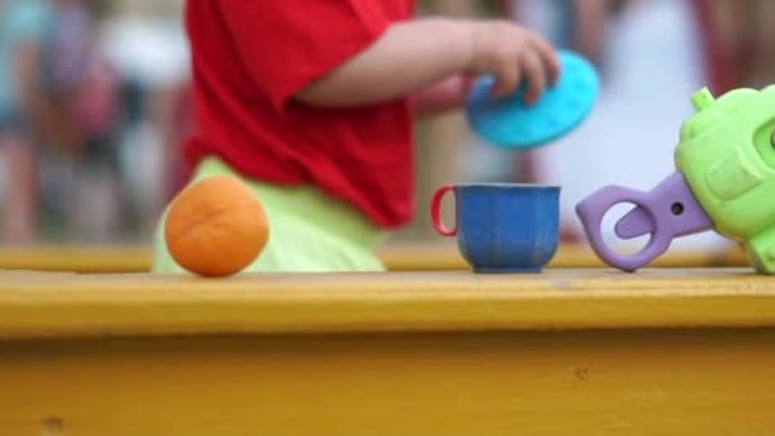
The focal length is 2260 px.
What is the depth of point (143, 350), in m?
1.285
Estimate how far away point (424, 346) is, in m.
1.327
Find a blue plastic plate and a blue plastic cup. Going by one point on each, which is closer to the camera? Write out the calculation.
Blue plastic plate: pixel (538, 115), depth ≈ 177.3 cm
Blue plastic cup: pixel (503, 225), depth ≈ 144.9 cm
Compare the depths: 144.9 < 177.3
Closer: blue plastic cup
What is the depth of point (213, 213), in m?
1.371
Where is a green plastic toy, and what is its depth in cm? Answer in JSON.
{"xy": [740, 182], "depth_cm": 144.8}
